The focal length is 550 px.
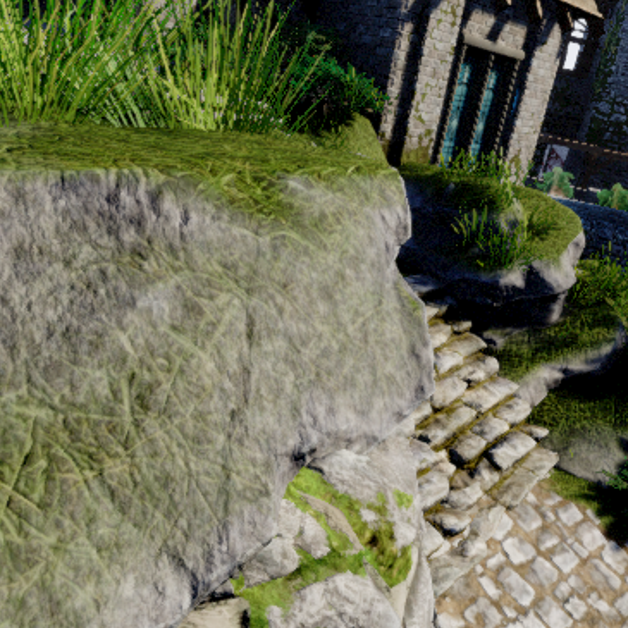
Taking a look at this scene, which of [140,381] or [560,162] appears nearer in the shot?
[140,381]

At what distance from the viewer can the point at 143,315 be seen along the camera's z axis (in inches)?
56.3

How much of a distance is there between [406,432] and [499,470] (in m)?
1.46

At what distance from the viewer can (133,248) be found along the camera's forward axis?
1.47 meters

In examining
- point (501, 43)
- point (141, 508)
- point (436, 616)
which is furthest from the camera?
point (501, 43)

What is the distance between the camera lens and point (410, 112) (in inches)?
459

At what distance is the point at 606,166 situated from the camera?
33.0 m

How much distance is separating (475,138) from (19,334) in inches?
552

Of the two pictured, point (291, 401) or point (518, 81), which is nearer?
point (291, 401)

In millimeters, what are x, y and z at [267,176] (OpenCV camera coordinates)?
(-142, -454, 1810)

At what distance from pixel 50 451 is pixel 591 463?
763 cm

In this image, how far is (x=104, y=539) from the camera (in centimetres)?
122

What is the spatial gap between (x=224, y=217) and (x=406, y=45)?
36.4 feet

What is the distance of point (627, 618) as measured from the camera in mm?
5607

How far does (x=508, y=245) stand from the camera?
8146 millimetres

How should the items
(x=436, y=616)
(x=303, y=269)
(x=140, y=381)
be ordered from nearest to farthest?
(x=140, y=381) < (x=303, y=269) < (x=436, y=616)

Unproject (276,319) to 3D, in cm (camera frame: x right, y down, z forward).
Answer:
(-10, 1, 161)

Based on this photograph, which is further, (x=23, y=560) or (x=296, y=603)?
(x=296, y=603)

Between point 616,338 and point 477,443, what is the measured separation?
3.28 metres

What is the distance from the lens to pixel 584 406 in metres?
7.77

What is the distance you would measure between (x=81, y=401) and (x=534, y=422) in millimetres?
7528

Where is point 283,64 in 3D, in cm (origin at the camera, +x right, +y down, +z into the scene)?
(-59, -521, 1136)

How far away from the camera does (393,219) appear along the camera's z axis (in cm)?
202
